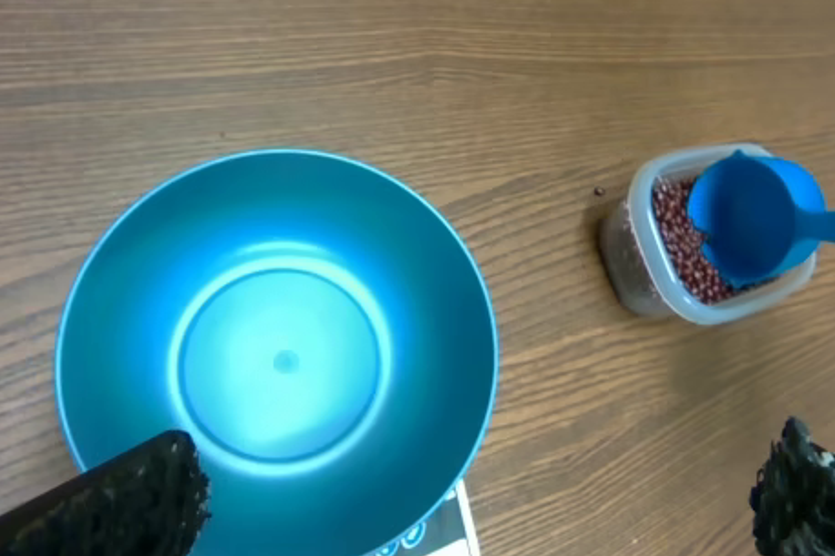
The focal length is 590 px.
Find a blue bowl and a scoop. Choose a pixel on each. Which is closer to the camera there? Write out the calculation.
Blue bowl: at (279, 329), depth ≈ 29.5 cm
Scoop: at (757, 212), depth ≈ 39.0 cm
Compare the depths: 29.5 < 39.0
Closer to the camera: blue bowl
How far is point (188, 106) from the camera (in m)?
0.340
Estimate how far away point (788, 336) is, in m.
0.515
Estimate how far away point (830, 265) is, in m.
0.569
